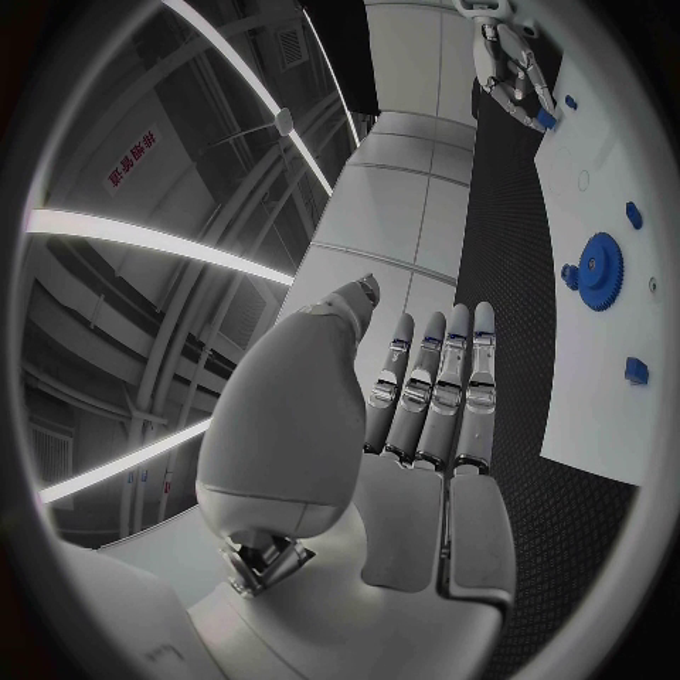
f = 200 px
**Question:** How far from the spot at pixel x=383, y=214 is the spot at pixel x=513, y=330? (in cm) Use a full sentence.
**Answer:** The straight-line distance between the spot at pixel x=513, y=330 and the spot at pixel x=383, y=214 is 139.9 centimetres.

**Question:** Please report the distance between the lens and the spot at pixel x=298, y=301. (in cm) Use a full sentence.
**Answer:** The range from the camera to the spot at pixel x=298, y=301 is 133.4 centimetres.

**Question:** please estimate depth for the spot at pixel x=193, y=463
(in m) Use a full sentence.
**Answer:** The distance between the lens and the spot at pixel x=193, y=463 is 2.090 metres.

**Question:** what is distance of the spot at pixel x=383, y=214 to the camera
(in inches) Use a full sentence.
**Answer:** The distance from the camera to the spot at pixel x=383, y=214 is 53.9 inches.

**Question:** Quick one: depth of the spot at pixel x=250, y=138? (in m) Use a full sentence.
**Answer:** The spot at pixel x=250, y=138 is at a depth of 1.827 metres.

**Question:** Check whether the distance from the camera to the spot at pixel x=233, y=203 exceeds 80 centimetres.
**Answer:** yes

